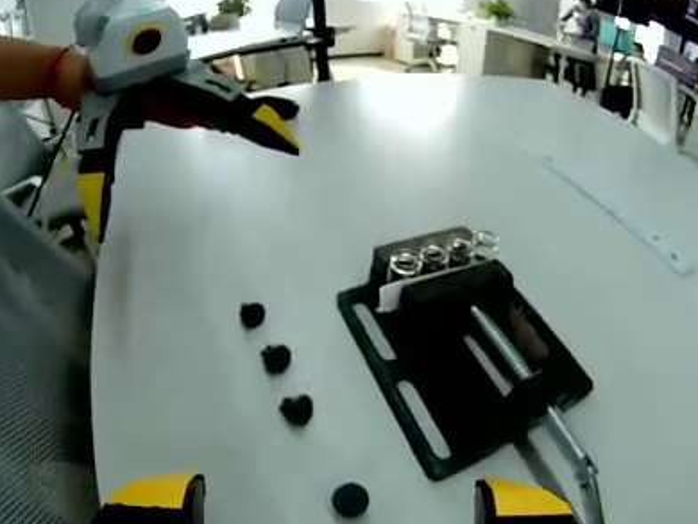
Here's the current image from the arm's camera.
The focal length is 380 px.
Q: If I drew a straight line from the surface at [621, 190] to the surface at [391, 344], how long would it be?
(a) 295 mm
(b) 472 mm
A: (b)
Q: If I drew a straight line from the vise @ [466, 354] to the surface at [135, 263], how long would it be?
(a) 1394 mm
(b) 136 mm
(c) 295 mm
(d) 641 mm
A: (c)
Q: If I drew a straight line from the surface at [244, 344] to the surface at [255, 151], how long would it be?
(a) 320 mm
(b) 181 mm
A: (a)
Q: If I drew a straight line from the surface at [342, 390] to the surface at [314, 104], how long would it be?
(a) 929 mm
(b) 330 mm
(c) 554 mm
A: (c)
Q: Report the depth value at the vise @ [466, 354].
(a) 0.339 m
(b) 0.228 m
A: (b)
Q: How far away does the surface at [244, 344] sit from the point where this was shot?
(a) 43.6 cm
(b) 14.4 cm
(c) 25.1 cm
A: (c)
